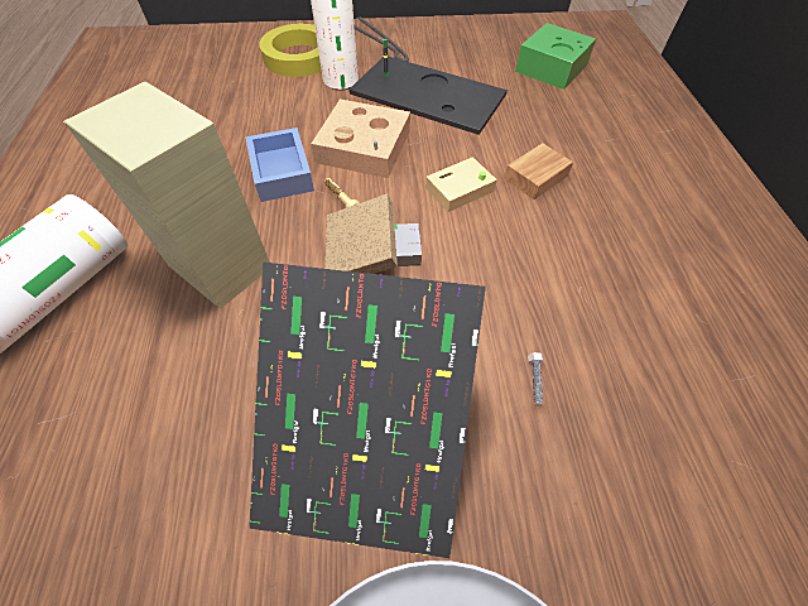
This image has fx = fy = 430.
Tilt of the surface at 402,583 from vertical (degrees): 19
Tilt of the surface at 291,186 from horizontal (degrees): 90
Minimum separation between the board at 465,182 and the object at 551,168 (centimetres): 2
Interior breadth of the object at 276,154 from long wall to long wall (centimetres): 5
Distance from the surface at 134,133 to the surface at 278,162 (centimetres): 24
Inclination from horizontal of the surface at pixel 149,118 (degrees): 0
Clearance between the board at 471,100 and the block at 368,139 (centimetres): 4
